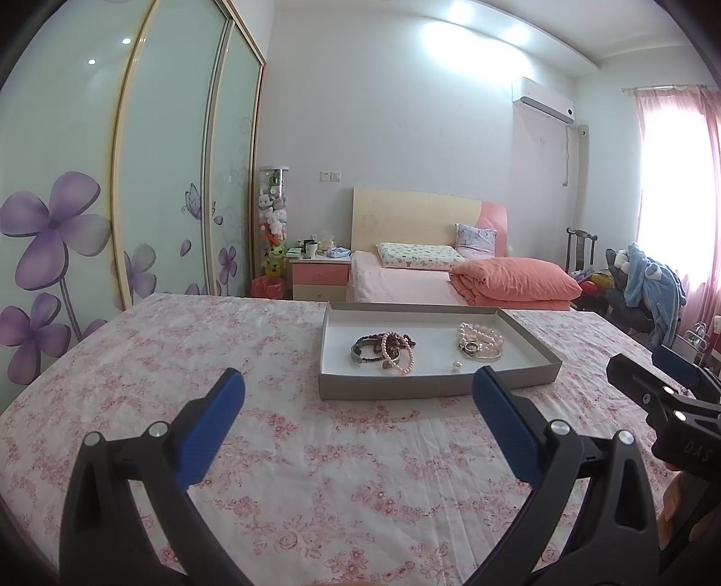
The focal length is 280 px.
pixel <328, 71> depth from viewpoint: 1.86 metres
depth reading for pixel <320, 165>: 2.16 metres
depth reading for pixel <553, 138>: 2.13 metres
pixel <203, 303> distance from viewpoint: 0.50 metres
